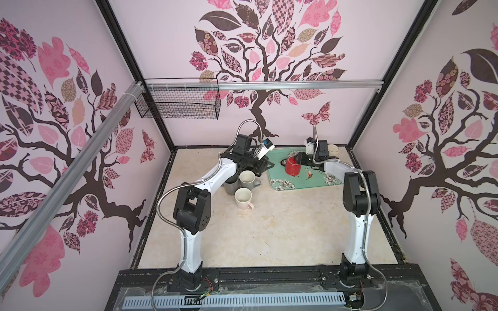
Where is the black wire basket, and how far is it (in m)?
(203, 102), 0.813 m
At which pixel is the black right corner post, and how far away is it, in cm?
(411, 38), 77.9 cm
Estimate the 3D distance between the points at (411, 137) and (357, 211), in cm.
48.6
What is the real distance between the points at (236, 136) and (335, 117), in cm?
71.9
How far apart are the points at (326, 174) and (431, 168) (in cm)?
45.4
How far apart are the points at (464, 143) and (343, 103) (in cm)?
56.5
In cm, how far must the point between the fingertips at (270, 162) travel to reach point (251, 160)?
14.3
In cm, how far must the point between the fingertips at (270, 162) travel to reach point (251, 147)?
16.9
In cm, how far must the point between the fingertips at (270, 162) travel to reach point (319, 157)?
22.3
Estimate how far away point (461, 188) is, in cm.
61.9
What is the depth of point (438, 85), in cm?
69.0
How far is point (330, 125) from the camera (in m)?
1.182
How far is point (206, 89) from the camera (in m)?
0.933
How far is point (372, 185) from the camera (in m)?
0.594
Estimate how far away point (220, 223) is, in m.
0.916
